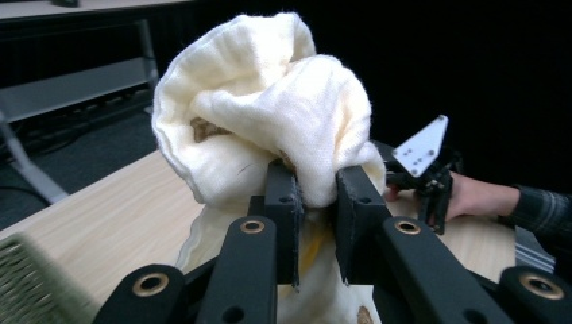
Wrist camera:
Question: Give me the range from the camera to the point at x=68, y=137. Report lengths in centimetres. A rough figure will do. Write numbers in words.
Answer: One hundred sixty centimetres

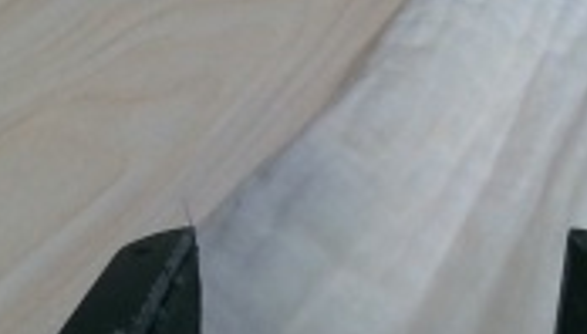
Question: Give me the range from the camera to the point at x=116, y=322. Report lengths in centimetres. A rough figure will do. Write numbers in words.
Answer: Eight centimetres

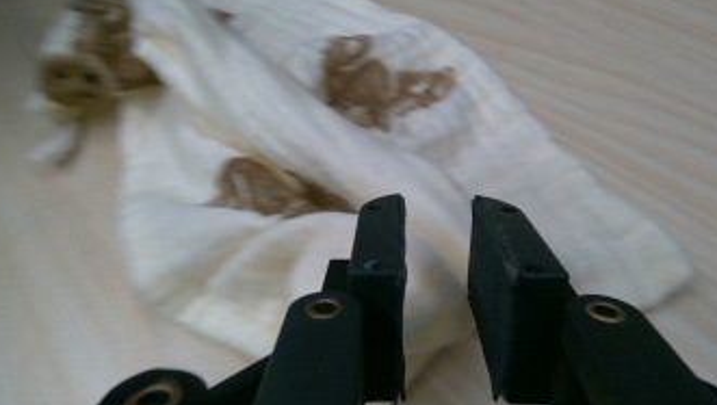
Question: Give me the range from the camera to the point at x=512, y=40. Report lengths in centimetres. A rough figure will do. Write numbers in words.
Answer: Twenty-two centimetres

